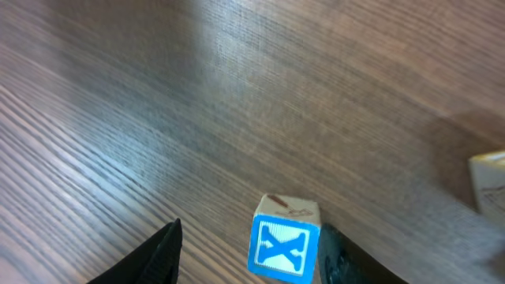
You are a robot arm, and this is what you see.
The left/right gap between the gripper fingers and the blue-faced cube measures 1.6cm right.
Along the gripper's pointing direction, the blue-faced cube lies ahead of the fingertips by 1.2cm.
